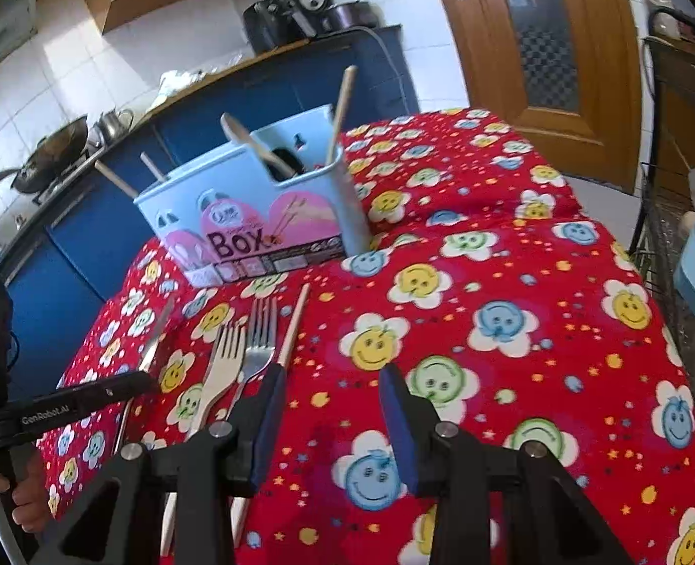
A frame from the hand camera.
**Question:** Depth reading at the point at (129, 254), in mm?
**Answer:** The scene depth at the point at (129, 254) is 650 mm.

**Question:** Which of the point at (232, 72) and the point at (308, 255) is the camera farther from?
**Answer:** Between the point at (232, 72) and the point at (308, 255), the more distant from the lens is the point at (232, 72).

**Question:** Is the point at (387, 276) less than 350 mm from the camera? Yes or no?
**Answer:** Yes

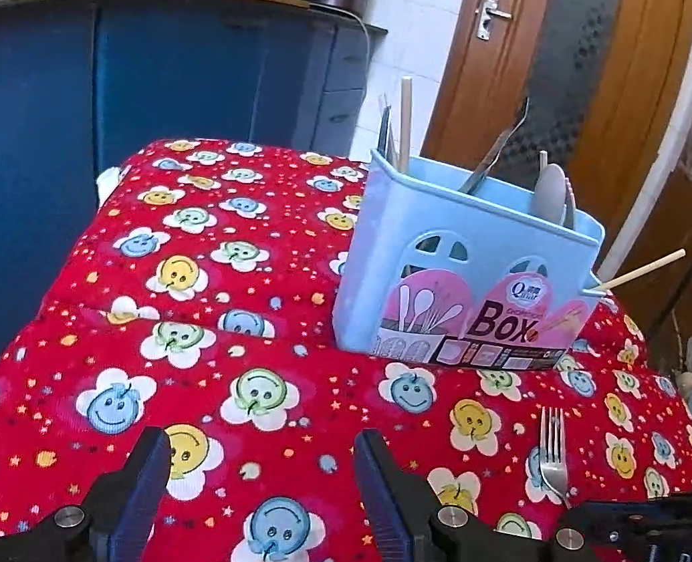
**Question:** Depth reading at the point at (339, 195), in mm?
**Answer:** The scene depth at the point at (339, 195) is 418 mm.

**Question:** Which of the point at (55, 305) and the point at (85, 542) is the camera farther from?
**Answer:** Between the point at (55, 305) and the point at (85, 542), the more distant from the lens is the point at (55, 305).

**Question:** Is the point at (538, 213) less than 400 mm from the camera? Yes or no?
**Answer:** Yes

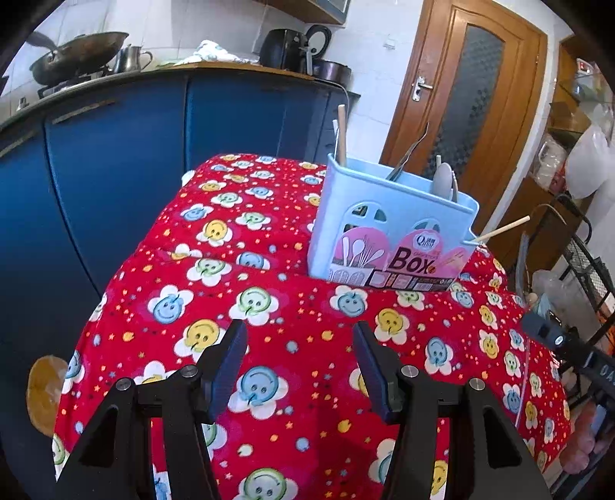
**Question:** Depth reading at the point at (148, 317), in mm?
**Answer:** The scene depth at the point at (148, 317) is 162 mm.

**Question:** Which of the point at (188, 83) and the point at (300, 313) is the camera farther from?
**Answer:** Between the point at (188, 83) and the point at (300, 313), the more distant from the lens is the point at (188, 83).

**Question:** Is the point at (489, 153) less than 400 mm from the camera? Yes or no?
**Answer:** No

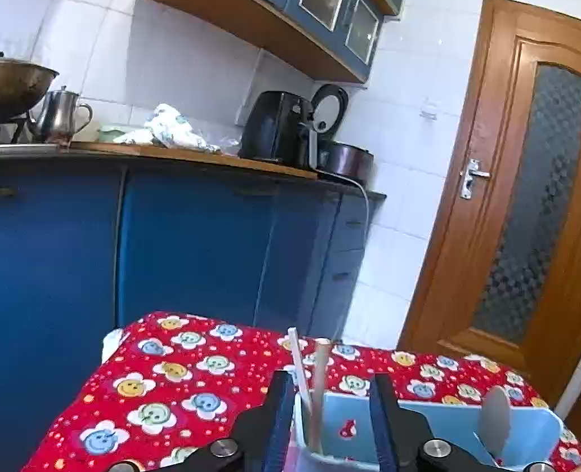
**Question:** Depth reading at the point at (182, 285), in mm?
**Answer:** The scene depth at the point at (182, 285) is 752 mm.

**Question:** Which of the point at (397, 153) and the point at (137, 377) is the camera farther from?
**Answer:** Between the point at (397, 153) and the point at (137, 377), the more distant from the lens is the point at (397, 153).

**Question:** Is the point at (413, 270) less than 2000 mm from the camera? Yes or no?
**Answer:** Yes

